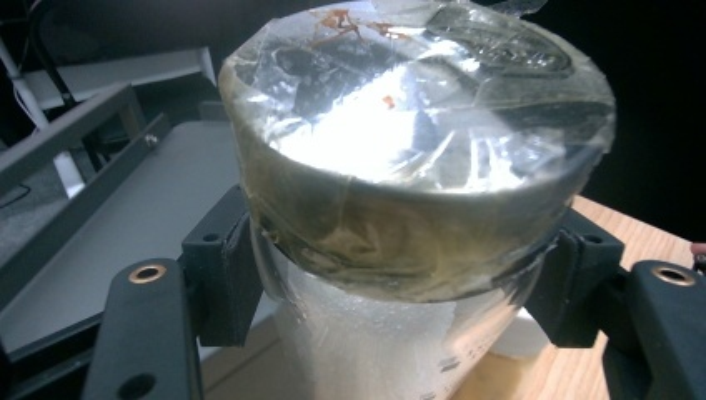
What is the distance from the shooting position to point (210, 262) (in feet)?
0.247

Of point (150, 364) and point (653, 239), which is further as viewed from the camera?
point (653, 239)

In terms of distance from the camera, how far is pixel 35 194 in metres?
1.446

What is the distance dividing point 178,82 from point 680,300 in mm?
1738

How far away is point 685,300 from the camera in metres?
0.061

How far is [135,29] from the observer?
127.4 cm

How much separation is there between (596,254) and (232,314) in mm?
79

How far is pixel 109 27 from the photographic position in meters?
1.263

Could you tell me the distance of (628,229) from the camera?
1.127ft

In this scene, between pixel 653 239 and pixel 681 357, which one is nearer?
pixel 681 357

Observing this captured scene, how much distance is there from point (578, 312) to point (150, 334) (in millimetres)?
85

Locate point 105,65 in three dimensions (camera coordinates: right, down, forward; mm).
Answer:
(-984, -535, 1424)

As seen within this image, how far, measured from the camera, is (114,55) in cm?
136.8

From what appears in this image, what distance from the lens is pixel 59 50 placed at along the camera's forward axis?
52.27 inches

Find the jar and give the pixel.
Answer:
(408, 167)

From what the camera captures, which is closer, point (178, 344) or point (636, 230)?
point (178, 344)

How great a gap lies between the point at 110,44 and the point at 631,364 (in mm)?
1686

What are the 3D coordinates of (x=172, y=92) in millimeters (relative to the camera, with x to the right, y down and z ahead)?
(-762, -454, 1513)
